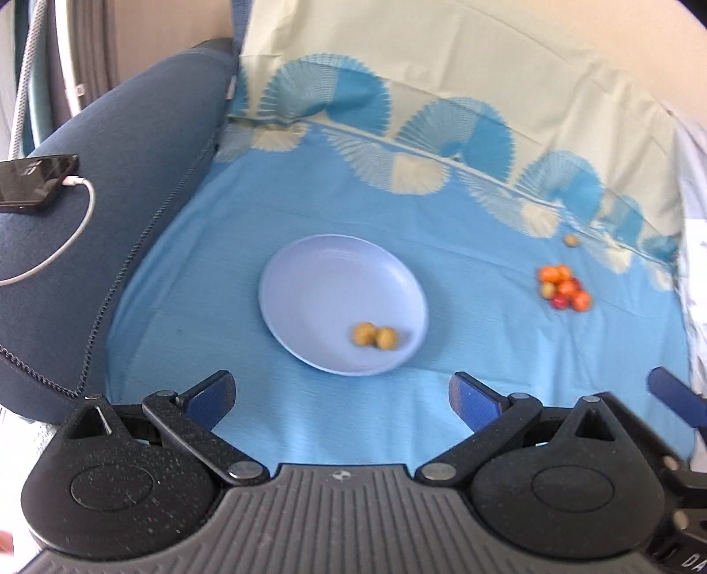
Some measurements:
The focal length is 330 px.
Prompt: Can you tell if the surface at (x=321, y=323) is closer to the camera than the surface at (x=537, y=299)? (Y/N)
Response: Y.

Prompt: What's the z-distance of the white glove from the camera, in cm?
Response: There isn't a white glove in this view.

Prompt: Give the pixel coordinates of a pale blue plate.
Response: (x=318, y=283)

